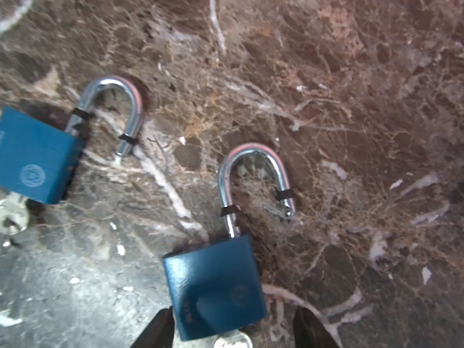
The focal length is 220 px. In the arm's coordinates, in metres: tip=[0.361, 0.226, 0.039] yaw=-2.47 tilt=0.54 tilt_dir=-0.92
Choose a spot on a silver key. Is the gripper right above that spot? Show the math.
Silver key: pixel (10, 211)
Going straight down, the gripper lands at: (229, 311)
Offset right in the image: about -0.110 m
Offset up in the image: about 0.045 m
Image right, in the arm's axes = (cos(yaw), sin(yaw)) = (cos(-2.47), sin(-2.47)) = (-0.783, -0.622)
Image up, in the arm's axes = (-sin(yaw), cos(yaw)) = (0.622, -0.783)
Move = offset right * image right + offset up * image up = -0.110 * (-0.783, -0.622) + 0.045 * (0.622, -0.783) = (0.114, 0.033) m
Target = tip + move = (0.361, 0.226) + (0.114, 0.033) = (0.475, 0.259) m
Length of the move = sqrt(0.114^2 + 0.033^2) = 0.119 m
Lined up (within 0.02 m)? 0.119 >= 0.02, so no
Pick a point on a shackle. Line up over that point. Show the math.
Shackle: pixel (250, 148)
Going straight down, the gripper lands at: (229, 311)
Offset right in the image: about 0.012 m
Offset up in the image: about 0.075 m
Image right, in the arm's axes = (cos(yaw), sin(yaw)) = (cos(-2.47), sin(-2.47)) = (-0.783, -0.622)
Image up, in the arm's axes = (-sin(yaw), cos(yaw)) = (0.622, -0.783)
Move = offset right * image right + offset up * image up = 0.012 * (-0.783, -0.622) + 0.075 * (0.622, -0.783) = (0.037, -0.066) m
Target = tip + move = (0.361, 0.226) + (0.037, -0.066) = (0.398, 0.160) m
Length of the move = sqrt(0.037^2 + (-0.066)^2) = 0.076 m
Already lined up (within 0.02 m)? 0.076 >= 0.02, so no
